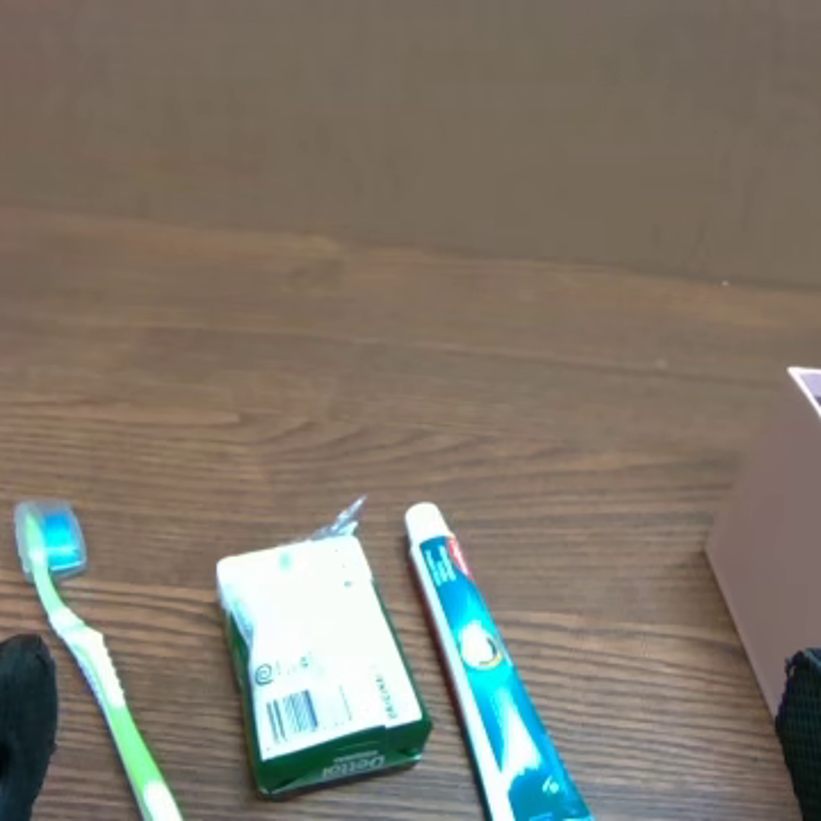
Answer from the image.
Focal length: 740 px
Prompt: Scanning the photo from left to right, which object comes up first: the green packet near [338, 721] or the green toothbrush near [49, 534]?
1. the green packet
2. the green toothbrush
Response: 2.

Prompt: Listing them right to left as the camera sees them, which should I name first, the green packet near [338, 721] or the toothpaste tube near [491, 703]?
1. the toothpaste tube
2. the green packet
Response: 1.

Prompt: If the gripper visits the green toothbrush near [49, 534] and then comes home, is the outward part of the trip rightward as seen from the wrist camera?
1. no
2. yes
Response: 1.

